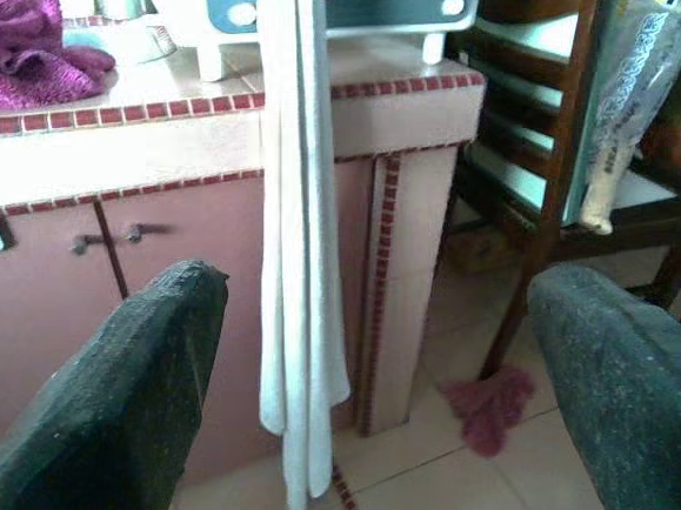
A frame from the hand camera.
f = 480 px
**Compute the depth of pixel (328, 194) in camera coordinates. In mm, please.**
approx. 493 mm

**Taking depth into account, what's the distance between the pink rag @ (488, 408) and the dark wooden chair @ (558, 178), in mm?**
approx. 534 mm

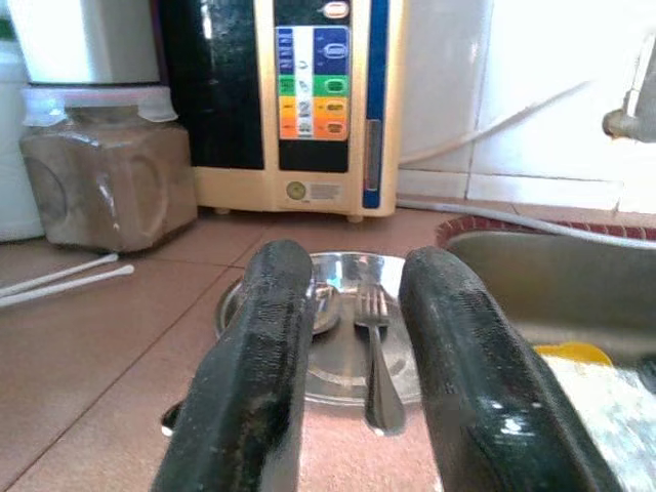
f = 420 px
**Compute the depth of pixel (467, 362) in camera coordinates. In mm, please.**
approx. 62 mm

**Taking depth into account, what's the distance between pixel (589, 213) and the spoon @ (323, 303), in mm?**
approx. 425 mm

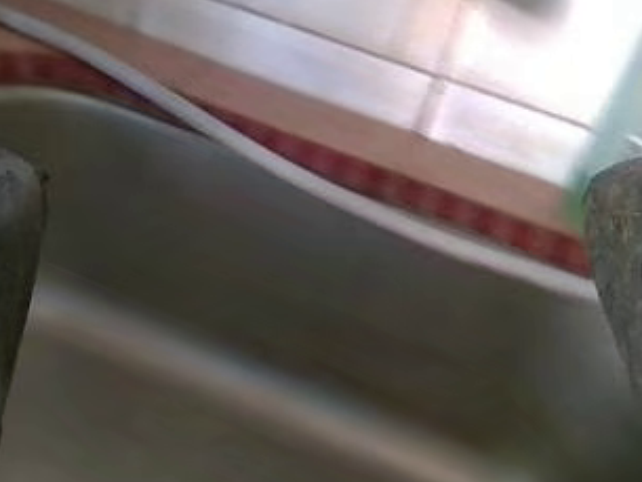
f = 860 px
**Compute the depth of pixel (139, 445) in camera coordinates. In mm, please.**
approx. 450 mm

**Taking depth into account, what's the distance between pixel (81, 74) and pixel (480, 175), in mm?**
approx. 228 mm

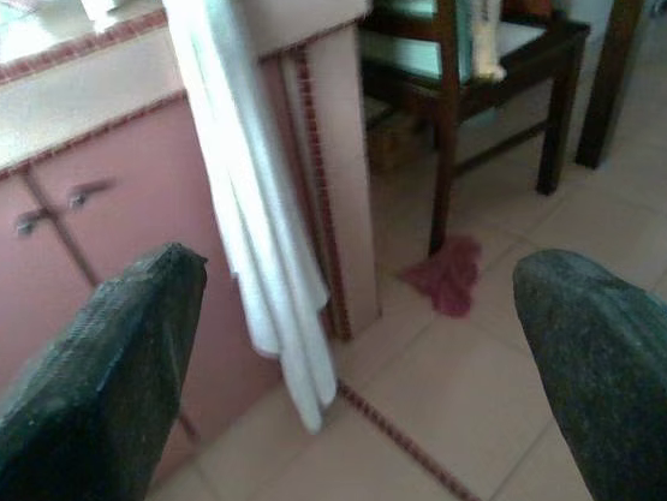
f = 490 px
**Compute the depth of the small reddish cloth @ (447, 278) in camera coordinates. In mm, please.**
approx. 1127 mm

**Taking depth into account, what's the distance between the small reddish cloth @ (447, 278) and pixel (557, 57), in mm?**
approx. 522 mm

